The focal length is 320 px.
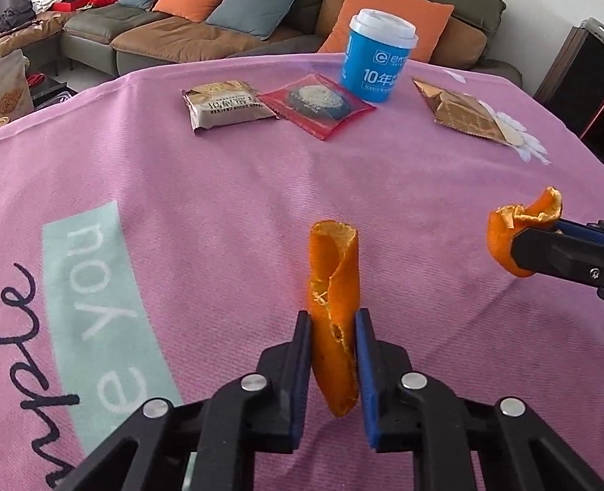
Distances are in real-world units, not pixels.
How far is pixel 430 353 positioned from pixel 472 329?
3.0 centimetres

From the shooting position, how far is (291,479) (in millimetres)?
93

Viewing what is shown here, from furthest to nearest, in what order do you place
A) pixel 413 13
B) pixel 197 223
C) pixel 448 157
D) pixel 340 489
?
pixel 413 13 → pixel 448 157 → pixel 197 223 → pixel 340 489

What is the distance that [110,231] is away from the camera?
138mm

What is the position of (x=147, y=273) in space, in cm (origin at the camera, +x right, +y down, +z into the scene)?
(-6.8, 1.2, 13.0)

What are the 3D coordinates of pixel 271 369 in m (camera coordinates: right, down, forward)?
(-0.009, 0.036, 0.090)

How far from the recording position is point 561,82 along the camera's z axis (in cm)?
90.0

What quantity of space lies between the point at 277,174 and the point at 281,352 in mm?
109

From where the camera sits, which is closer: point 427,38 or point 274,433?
point 274,433

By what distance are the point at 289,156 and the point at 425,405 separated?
0.158 m

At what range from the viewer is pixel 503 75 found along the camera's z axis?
1.001 meters

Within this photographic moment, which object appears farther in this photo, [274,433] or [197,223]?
[197,223]

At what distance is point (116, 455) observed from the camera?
0.054m

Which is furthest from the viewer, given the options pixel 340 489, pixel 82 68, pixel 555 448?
pixel 82 68

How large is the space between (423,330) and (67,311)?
0.159m

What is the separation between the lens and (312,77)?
0.820 feet

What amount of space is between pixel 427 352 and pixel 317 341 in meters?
0.053

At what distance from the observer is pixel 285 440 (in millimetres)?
66

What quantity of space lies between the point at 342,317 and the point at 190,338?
60mm

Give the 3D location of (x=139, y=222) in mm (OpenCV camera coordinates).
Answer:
(-79, -11, 144)

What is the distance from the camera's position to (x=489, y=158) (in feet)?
0.786

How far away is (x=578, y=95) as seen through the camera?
883 mm

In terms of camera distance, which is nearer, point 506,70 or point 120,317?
point 120,317
